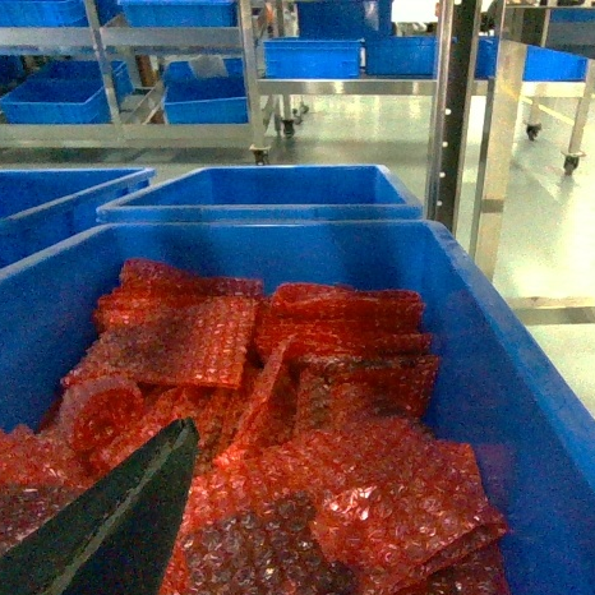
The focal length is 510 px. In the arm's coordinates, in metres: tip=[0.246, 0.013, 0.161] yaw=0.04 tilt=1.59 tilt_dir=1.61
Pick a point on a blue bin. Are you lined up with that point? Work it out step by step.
Blue bin: pixel (498, 345)
Where the gripper would land if it went straight down: below the picture
Gap right in the picture ≈ 0.063 m
Gap up in the picture ≈ 0.147 m
Picture right, in the arm's axes = (cos(yaw), sin(yaw)) = (cos(0.04), sin(0.04)) = (0.999, 0.040)
Picture up, in the arm's axes = (-sin(yaw), cos(yaw)) = (-0.040, 0.999)
Move = gap right × picture right + gap up × picture up = 0.063 × (0.999, 0.040) + 0.147 × (-0.040, 0.999) = (0.057, 0.149) m
Goal = tip + move = (0.246, 0.013) + (0.057, 0.149) = (0.303, 0.162) m
Length of the move = √(0.057² + 0.149²) = 0.160 m
Lined up (within 0.02 m)? 0.160 ≥ 0.02, so no
